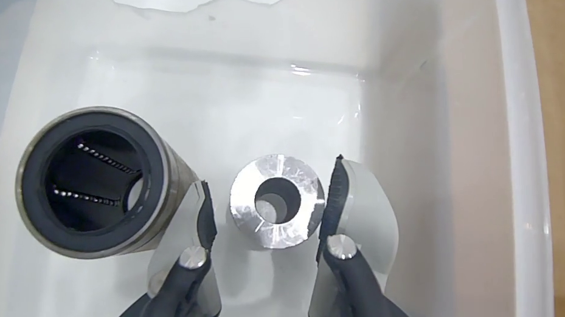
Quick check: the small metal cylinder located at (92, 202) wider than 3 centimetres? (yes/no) yes
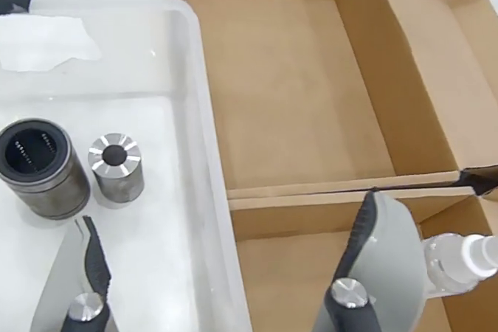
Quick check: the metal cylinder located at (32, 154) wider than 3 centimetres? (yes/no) yes
